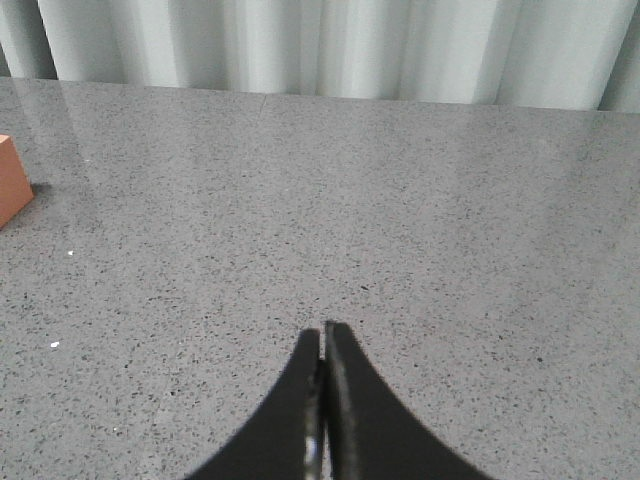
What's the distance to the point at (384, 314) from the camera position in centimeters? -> 35.2 centimetres
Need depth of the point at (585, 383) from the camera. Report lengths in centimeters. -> 31.3 centimetres
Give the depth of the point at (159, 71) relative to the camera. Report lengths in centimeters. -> 64.9 centimetres
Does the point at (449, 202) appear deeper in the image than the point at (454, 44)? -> No
